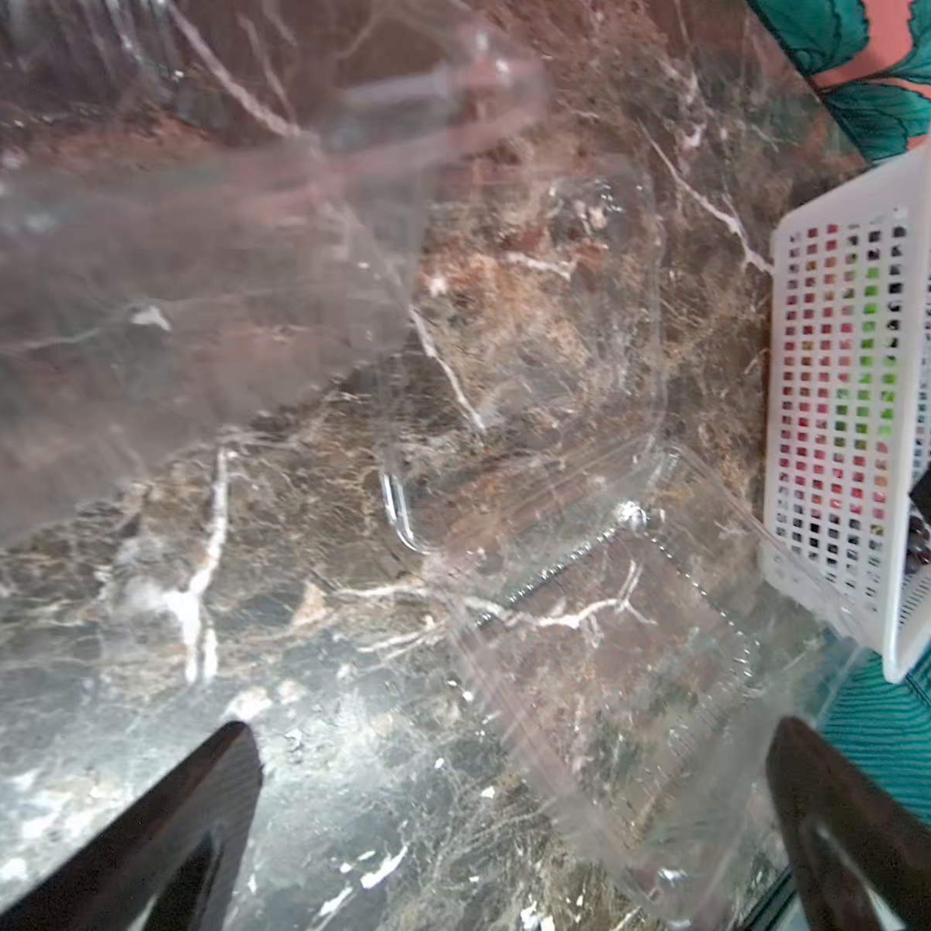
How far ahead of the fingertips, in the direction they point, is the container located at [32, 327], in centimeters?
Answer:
That'd be 7.1cm.
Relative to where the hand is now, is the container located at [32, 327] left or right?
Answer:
Easy: left.
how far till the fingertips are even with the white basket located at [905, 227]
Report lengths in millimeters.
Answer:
Roughly 265mm.
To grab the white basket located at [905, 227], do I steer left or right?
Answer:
Right, as far as I can tell.
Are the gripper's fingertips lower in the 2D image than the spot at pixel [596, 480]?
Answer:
Yes.
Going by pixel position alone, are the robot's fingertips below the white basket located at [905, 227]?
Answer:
Yes.
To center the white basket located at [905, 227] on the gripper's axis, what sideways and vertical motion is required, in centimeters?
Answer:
You'd move 23.4cm right and 6.0cm up.
